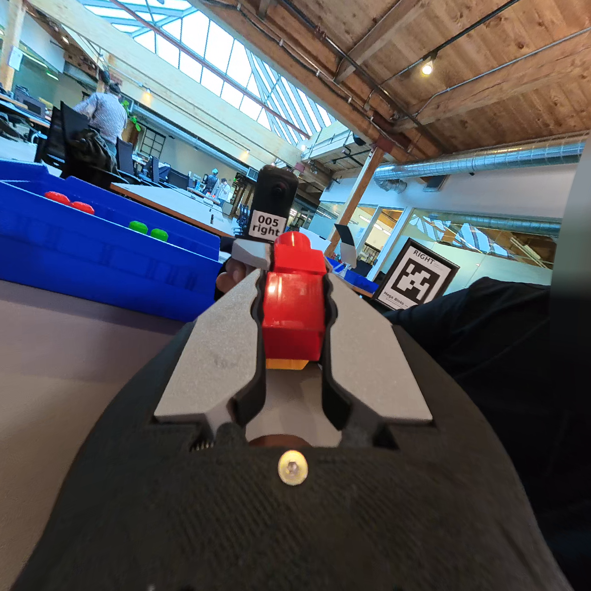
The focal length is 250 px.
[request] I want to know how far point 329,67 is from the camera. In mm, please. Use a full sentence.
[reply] Point 329,67 appears at a camera distance of 3528 millimeters.
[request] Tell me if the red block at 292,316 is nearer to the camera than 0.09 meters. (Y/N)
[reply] N
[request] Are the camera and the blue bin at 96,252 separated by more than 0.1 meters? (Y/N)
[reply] Y
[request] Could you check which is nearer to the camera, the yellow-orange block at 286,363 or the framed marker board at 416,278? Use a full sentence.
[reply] Of the yellow-orange block at 286,363 and the framed marker board at 416,278, the shallower in depth is the yellow-orange block.
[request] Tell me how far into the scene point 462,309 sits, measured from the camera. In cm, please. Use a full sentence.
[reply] The distance between the lens and point 462,309 is 41.1 centimeters.
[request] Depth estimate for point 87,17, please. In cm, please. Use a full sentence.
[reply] In camera coordinates, point 87,17 has a depth of 464.4 centimeters.
